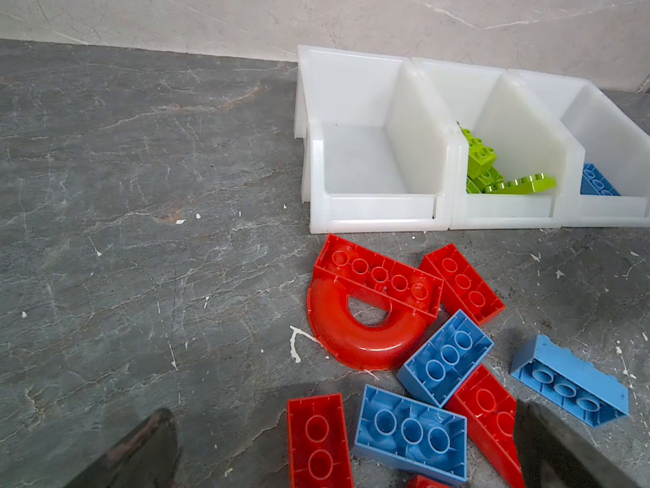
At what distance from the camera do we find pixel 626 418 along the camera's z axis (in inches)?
9.47

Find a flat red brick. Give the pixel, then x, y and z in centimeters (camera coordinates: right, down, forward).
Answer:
(321,472), at (-0.1, 11.3, 18.7)

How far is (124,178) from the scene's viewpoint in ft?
1.03

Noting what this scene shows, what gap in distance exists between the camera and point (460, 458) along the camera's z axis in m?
0.19

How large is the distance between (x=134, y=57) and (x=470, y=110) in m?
0.41

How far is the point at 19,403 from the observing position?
0.682 ft

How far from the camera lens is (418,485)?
186mm

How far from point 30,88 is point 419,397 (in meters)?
0.45

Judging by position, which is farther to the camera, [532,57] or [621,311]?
[532,57]

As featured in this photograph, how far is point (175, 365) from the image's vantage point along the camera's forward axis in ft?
0.75

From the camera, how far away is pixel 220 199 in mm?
315

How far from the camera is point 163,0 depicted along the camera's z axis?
43.8 cm

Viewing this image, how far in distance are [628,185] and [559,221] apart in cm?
12.4

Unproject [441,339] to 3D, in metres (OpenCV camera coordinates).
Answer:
(0.084, 0.063, 0.243)

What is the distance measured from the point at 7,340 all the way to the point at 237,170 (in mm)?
197

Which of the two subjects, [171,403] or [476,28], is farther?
[476,28]

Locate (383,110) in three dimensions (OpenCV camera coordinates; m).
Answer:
(0.068, -0.144, 0.390)

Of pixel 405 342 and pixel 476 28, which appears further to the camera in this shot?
pixel 476 28
